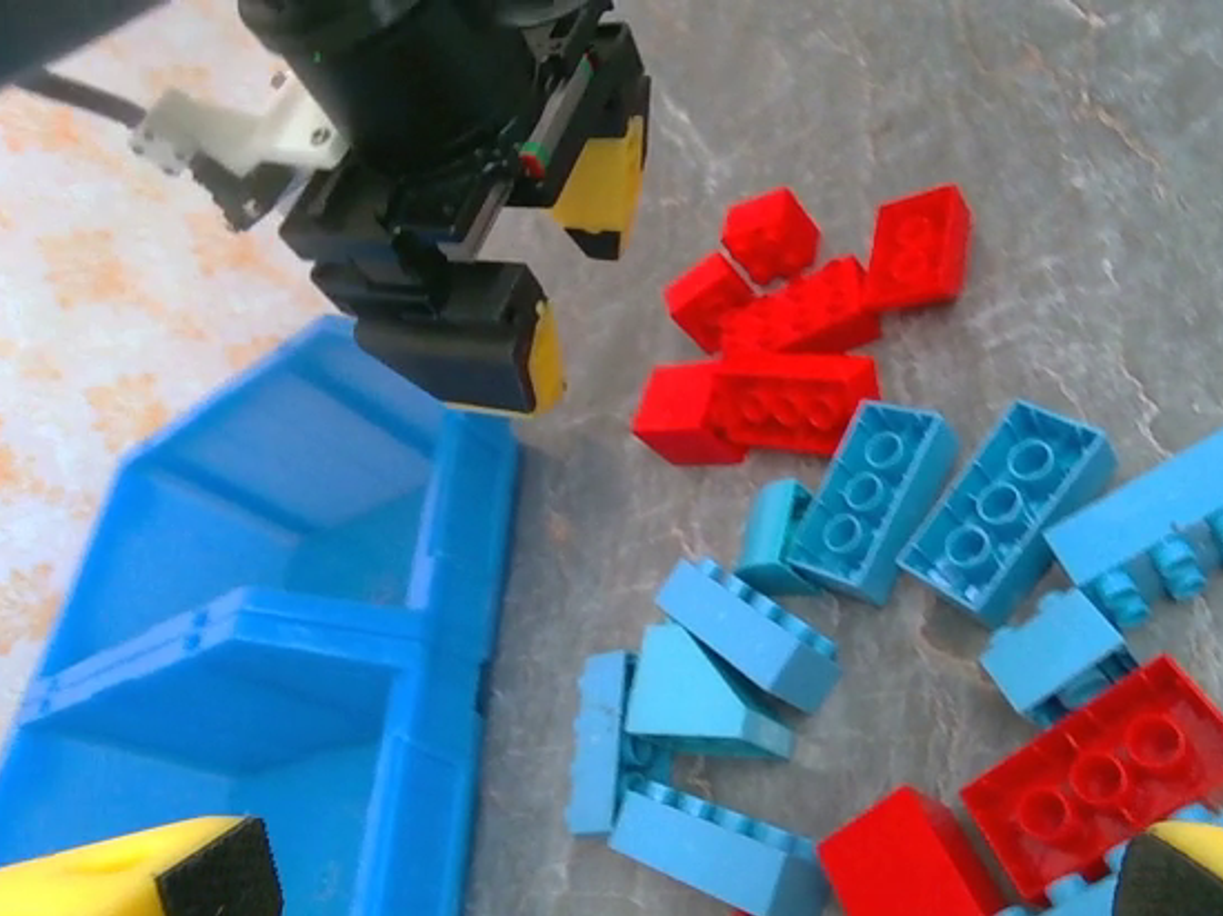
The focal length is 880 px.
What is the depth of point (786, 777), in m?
0.290
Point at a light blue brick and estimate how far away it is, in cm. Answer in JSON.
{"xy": [1201, 512], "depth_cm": 21.6}
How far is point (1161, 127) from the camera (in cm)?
30.8
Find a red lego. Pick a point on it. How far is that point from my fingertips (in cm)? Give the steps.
Where the fingertips would meet: pixel (696, 859), depth ≈ 9.4 cm
Red lego: pixel (1148, 750), depth ≈ 21.3 cm
Ahead = object depth - fingertip depth = 21.3 - 9.4 = 11.9 cm
Right of the fingertips ≈ 11.2 cm
Down from the fingertips ≈ 1.8 cm
Straight-line distance = √(ahead² + right² + down²) = √(11.9² + 11.2² + 1.8²) = 16.4 cm
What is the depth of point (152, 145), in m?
0.263
